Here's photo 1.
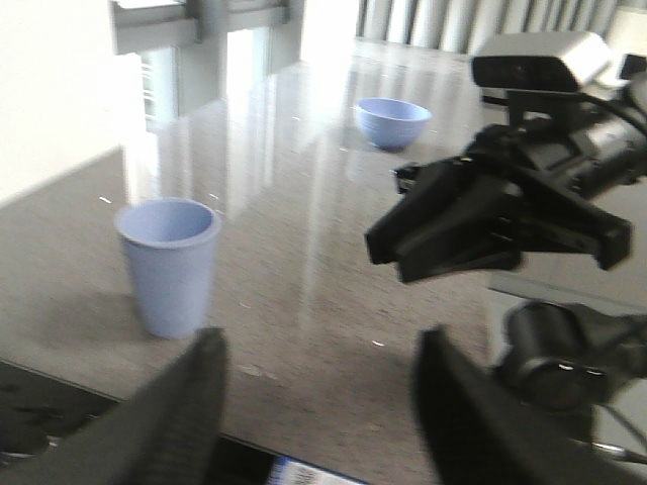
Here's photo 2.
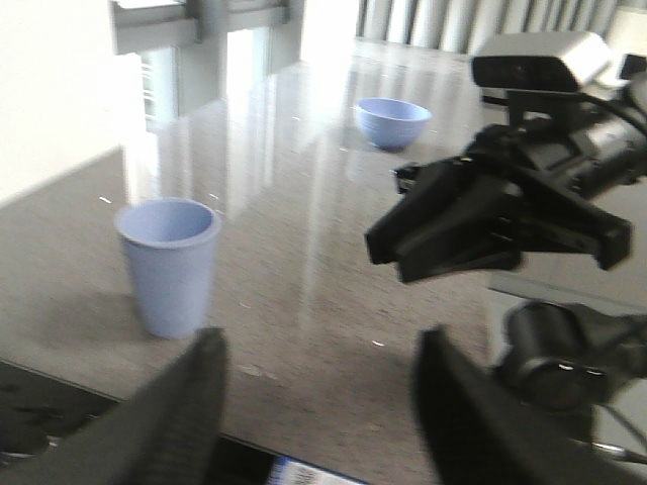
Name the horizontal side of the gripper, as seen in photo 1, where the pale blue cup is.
Left.
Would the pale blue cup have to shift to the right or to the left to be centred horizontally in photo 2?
Right.
